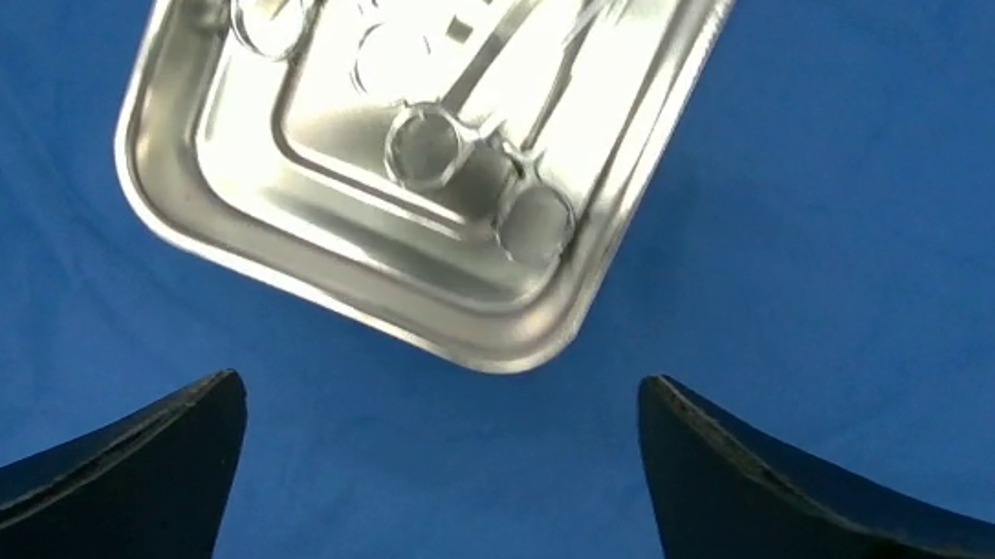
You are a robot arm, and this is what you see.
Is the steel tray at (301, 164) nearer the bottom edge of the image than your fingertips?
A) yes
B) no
B)
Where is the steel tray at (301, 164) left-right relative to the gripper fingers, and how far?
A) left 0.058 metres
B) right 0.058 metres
A)
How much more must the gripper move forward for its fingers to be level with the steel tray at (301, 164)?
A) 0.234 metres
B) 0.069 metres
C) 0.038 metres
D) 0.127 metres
D)
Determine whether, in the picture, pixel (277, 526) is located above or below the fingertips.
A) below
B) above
A)
